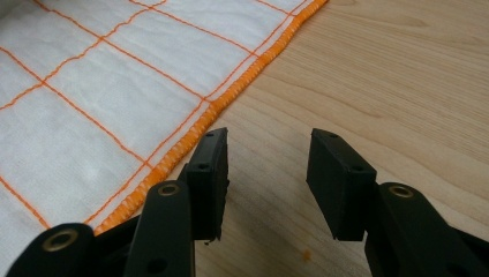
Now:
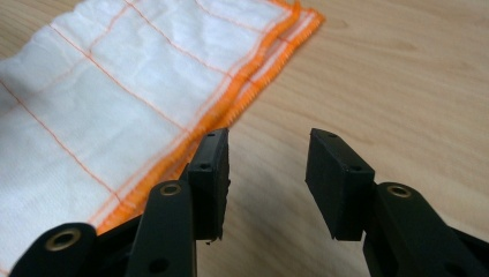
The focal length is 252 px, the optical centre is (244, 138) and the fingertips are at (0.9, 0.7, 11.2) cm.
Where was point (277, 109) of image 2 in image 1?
[282, 83]
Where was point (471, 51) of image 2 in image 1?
[484, 27]
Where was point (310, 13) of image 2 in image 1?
out of view
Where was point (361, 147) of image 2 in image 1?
[368, 119]
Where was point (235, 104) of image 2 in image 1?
[241, 78]
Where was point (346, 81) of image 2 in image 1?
[353, 56]
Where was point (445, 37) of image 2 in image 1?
[458, 13]
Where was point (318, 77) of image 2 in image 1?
[325, 53]
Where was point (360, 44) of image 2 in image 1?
[368, 20]
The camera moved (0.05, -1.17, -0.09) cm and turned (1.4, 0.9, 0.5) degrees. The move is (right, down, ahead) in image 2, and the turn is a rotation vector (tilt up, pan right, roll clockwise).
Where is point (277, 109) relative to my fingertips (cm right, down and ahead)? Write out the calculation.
Match in image 1: (282, 83)
Lens distortion: small
Without the rotation = (282, 83) rotated by (-1.4, -0.9, -0.5) degrees = (277, 89)
Disparity in y = 89 - 109 = -20 px
Pixels from centre = 89 - 138 = -49 px
Depth = (focal length · move down - pixels from centre · move ahead) / disparity = (252 · (-1.17) - (-49) · (-0.09)) / (-20) = (-294.84 - 4.41) / (-20) = -299.25 / (-20) = 15.0 cm
Right of the camera = (x - centre x) · depth / focal length = (277 - 244) · 15.0 / 252 = 2.0 cm
Down from the camera = (y - centre y) · depth / focal length = (109 - 138) · 15.0 / 252 = -1.7 cm
From the fingertips = (right, down, depth) - fingertips = (2.0, -1.7, 15.0) - (0.9, 0.7, 11.2) = (1.1, -2.4, 3.8) cm
Between the fingers? no
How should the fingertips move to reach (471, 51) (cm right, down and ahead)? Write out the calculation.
Match in image 1: (484, 27)
Lens distortion: small
Without the rotation = (484, 27) rotated by (-1.4, -0.9, -0.5) degrees = (473, 34)
Disparity in y = 34 - 51 = -17 px
Pixels from centre = 34 - 138 = -104 px
Depth = (focal length · move down - pixels from centre · move ahead) / disparity = (252 · (-1.17) - (-104) · (-0.09)) / (-17) = (-294.84 - 9.36) / (-17) = -304.2 / (-17) = 17.9 cm
Right of the camera ≈ 16.3 cm
Down from the camera ≈ -6.2 cm
From the fingertips = (right, down, depth) - fingertips = (16.3, -6.2, 17.9) - (0.9, 0.7, 11.2) = (15.4, -6.9, 6.7) cm
Between the fingers? no
